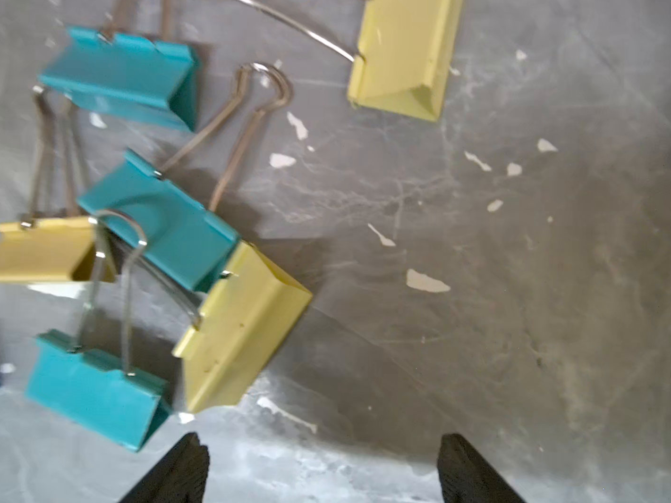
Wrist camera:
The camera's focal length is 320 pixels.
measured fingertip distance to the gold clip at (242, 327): 42 mm
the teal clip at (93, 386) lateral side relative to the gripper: Left
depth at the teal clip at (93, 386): 122 mm
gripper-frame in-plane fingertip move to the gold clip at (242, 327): Left 25 mm, up 26 mm
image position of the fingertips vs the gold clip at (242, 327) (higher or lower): Lower
